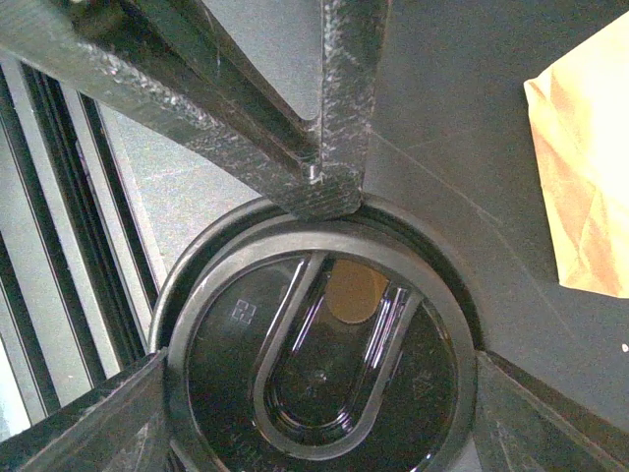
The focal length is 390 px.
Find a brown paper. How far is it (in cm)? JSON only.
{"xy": [577, 98], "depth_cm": 16.4}
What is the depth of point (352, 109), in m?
0.070
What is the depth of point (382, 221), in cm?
9.8
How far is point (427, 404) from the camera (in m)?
0.086
